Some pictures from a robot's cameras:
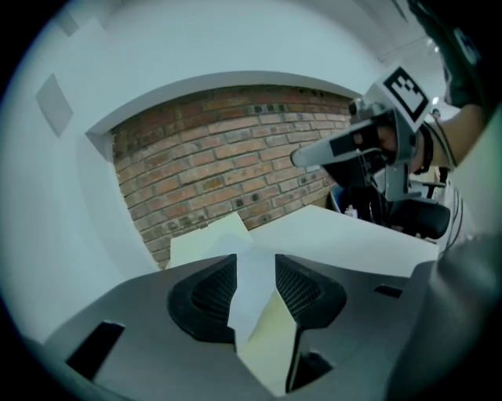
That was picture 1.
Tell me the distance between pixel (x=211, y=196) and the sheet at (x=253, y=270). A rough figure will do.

34cm

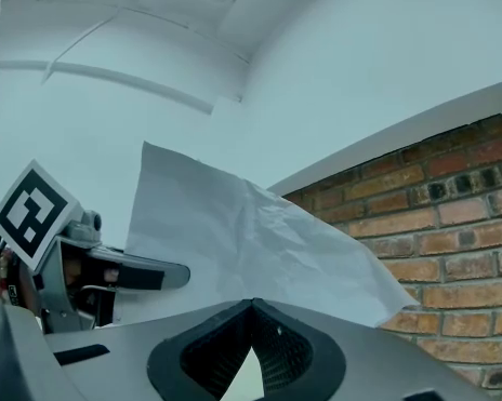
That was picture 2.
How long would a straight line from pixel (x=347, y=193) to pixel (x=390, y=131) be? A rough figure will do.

23cm

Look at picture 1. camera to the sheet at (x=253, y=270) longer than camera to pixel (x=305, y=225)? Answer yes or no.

no

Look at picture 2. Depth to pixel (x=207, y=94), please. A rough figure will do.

104cm

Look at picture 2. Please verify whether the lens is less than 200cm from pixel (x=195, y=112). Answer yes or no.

yes

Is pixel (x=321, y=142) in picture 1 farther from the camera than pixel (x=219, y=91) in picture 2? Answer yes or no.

no

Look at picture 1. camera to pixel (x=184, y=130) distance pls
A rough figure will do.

42cm

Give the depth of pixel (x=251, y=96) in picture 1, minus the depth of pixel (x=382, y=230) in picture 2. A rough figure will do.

12cm

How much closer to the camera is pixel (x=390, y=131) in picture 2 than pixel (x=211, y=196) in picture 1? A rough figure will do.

22cm

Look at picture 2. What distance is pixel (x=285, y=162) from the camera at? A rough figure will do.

53cm

